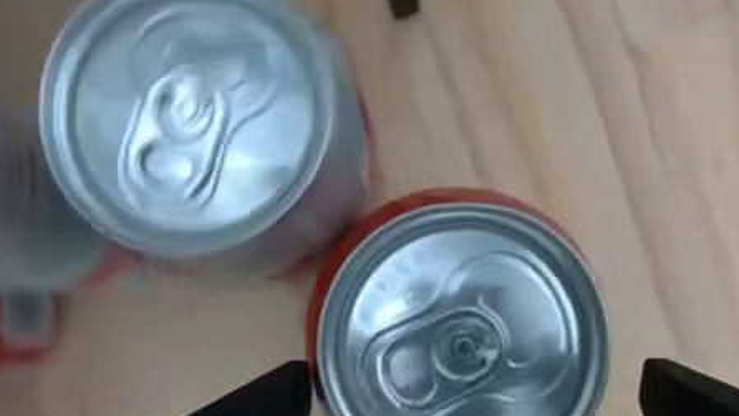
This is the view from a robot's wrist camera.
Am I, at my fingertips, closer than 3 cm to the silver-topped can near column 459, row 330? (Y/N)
Y

